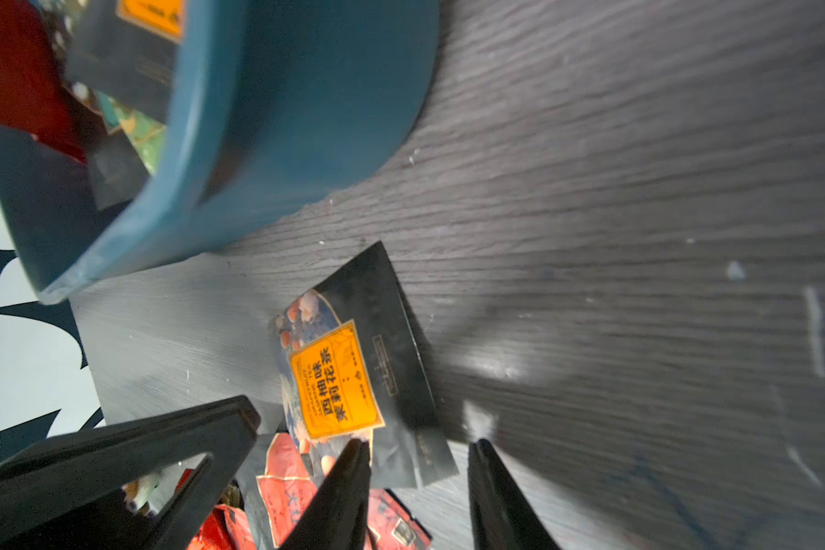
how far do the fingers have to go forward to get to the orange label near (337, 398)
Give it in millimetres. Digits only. 29
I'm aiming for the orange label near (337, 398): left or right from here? left
